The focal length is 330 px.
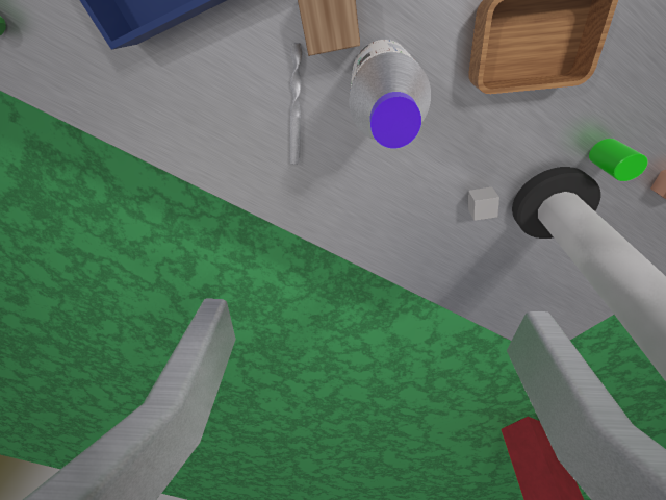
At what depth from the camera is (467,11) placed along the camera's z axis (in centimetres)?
30.1

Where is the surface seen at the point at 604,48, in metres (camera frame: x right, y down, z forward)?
(0.255, -0.190, 0.311)

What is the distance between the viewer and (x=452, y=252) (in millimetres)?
465

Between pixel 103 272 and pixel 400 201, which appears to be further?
pixel 103 272

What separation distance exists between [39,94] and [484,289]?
0.622 metres

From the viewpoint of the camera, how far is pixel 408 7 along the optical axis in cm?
30.2

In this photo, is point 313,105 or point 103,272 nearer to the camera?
point 313,105

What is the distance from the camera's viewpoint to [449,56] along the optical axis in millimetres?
323

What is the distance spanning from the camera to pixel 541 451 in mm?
1899

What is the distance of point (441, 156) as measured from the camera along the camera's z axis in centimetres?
38.3

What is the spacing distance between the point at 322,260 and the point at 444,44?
1.134m

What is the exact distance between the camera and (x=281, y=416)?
227.6 centimetres

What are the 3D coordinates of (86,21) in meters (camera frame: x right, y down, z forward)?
(-0.243, -0.225, 0.325)

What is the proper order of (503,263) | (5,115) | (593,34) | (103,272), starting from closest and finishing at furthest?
(593,34), (503,263), (5,115), (103,272)

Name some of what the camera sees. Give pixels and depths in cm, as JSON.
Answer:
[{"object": "cylinder", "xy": [618, 159], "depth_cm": 33.0}, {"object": "tray", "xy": [537, 43], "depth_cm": 30.9}, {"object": "cube", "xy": [329, 25], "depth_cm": 27.6}, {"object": "bottle", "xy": [384, 79], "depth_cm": 21.1}]

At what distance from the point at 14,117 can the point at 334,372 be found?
1.781 m

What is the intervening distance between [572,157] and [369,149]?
0.754ft

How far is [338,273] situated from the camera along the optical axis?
57.11 inches
